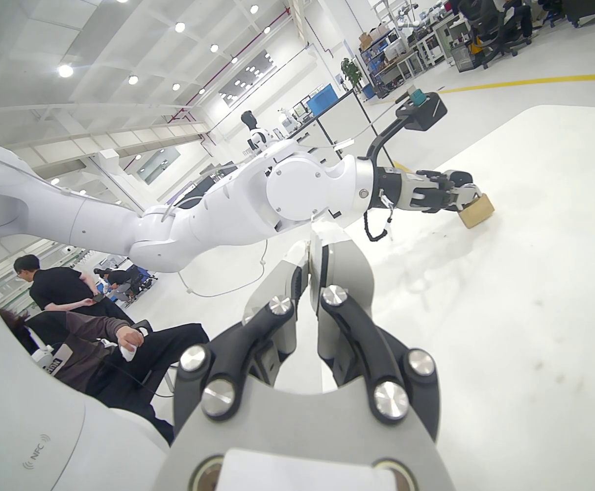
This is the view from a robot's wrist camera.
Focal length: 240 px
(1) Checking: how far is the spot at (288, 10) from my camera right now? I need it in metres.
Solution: 5.365 m.
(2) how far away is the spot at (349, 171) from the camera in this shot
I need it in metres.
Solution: 0.274 m.
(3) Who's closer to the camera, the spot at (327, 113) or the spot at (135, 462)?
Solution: The spot at (135, 462).
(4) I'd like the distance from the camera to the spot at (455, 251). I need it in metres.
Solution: 0.339 m.
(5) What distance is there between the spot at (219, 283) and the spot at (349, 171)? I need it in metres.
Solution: 3.152 m.
